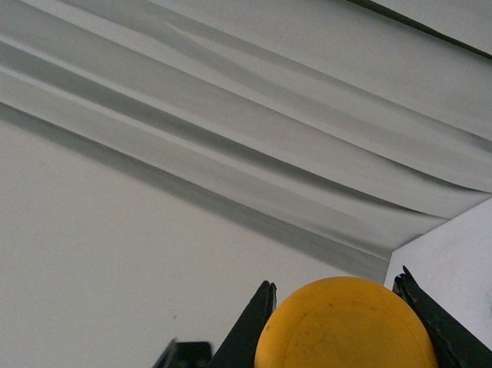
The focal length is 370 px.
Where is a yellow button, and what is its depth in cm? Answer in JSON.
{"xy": [344, 351], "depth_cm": 6.9}
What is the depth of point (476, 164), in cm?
50.9
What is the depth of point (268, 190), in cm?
76.4
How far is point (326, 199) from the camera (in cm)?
72.7
